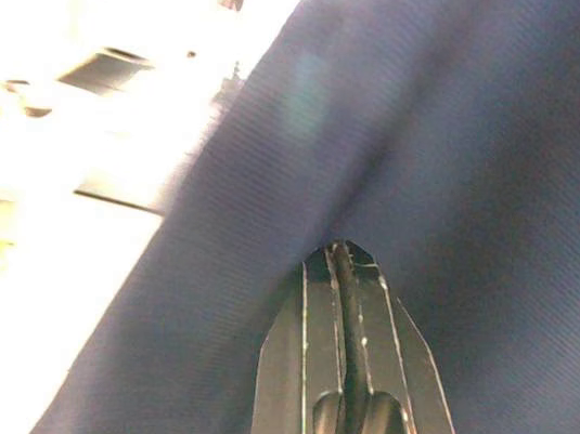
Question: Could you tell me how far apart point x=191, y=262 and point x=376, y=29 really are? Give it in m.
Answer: Roughly 0.054 m.

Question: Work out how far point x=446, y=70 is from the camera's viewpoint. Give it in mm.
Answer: Approximately 83 mm.

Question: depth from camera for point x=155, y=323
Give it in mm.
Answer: Estimated at 86 mm.

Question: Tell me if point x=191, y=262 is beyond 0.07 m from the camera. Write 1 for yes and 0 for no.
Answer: 1

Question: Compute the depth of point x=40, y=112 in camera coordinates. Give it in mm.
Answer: Roughly 1083 mm from the viewpoint.

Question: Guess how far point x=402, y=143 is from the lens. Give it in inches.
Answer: Its depth is about 3.5 in.

